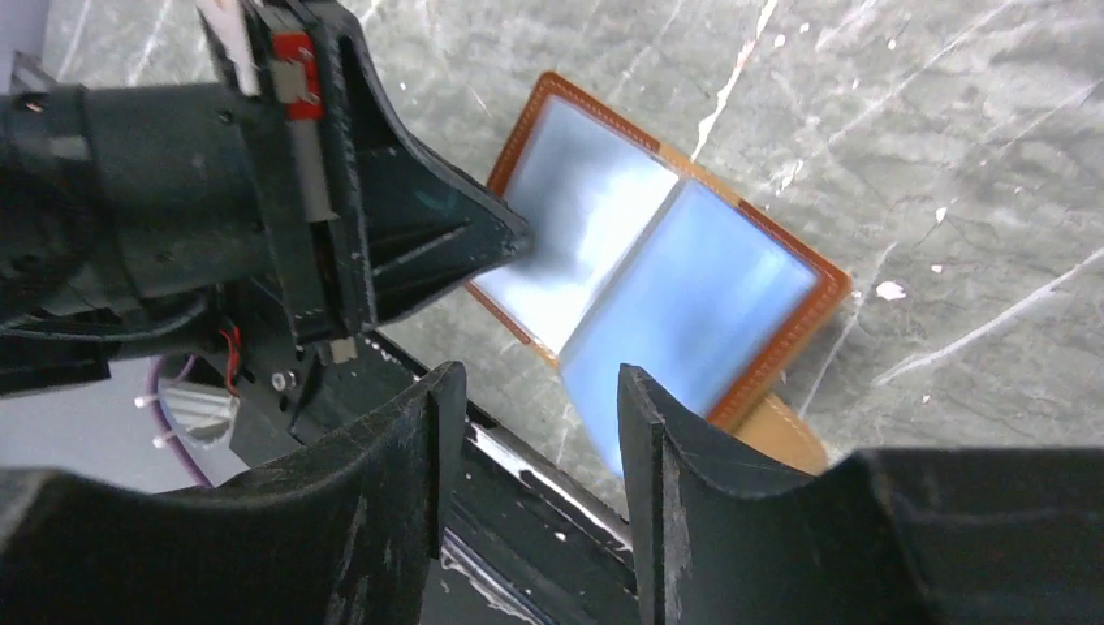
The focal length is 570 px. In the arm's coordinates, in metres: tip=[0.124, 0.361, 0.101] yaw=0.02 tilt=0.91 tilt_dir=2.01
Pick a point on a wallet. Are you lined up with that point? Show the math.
Wallet: pixel (664, 283)
Where the gripper would land if it went straight down: (646, 346)
Error right in the picture ≈ 0.006 m
Error up in the picture ≈ 0.025 m
Picture right, in the arm's axes = (cos(yaw), sin(yaw)) = (cos(0.02), sin(0.02)) = (1.000, 0.020)
Picture up, in the arm's axes = (-sin(yaw), cos(yaw)) = (-0.020, 1.000)
Move = error right × picture right + error up × picture up = 0.006 × (1.000, 0.020) + 0.025 × (-0.020, 1.000) = (0.005, 0.025) m
Goal = tip + move = (0.124, 0.361) + (0.005, 0.025) = (0.129, 0.386) m
Distance to move = √(0.005² + 0.025²) = 0.025 m
Lined up (within 0.02 m)? 0.025 ≥ 0.02, so no
